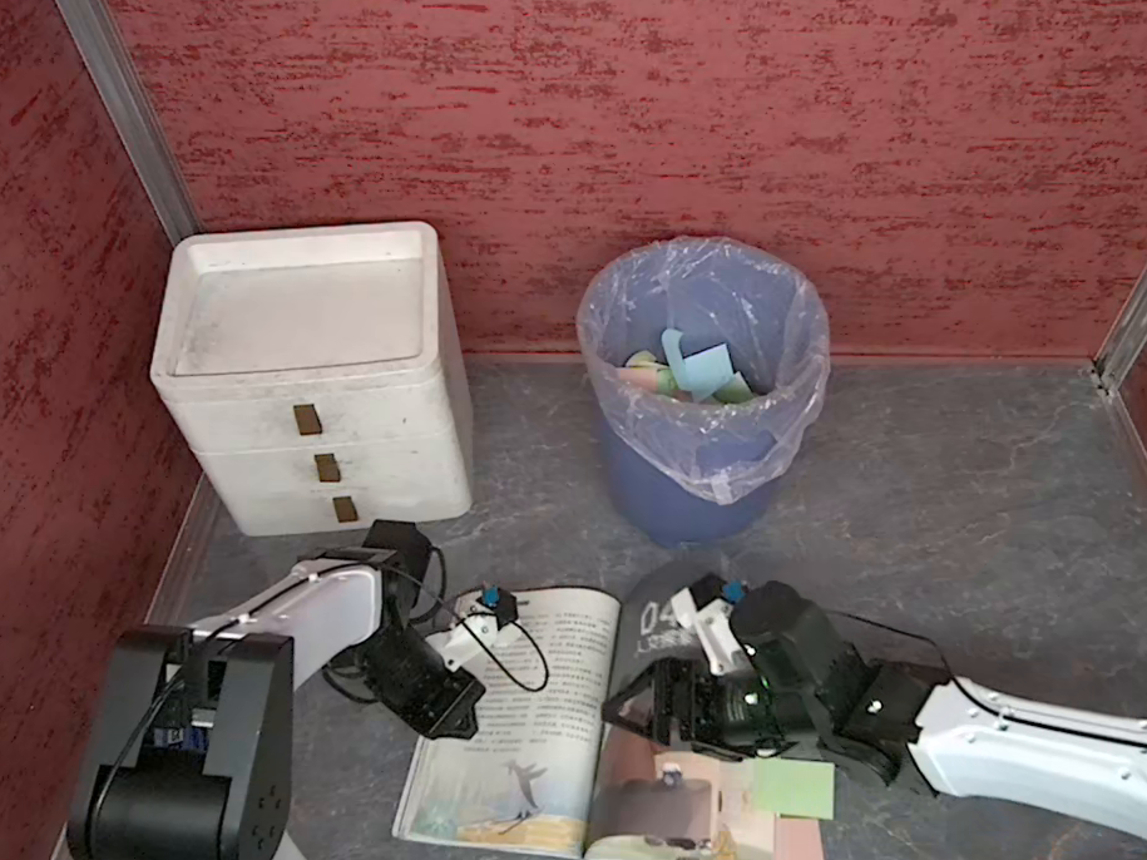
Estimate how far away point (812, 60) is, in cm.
93.9
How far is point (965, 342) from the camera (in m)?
1.26
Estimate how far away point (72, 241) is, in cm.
89.4
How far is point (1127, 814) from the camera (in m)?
0.50
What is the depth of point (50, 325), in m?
0.86
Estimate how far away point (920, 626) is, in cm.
98.9
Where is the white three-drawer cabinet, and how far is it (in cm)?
(320, 372), 87.6 cm
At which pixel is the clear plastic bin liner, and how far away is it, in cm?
(750, 309), 99.2 cm
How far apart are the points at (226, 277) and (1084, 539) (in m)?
1.01
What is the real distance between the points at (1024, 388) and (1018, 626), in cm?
36.5
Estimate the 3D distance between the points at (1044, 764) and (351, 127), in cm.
90.5
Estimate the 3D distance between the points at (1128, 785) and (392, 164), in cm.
92.1
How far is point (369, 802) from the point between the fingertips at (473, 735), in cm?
11.2
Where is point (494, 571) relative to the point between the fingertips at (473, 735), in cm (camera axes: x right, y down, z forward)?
0.0, -14.4, 13.2
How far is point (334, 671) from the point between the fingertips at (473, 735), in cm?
19.9
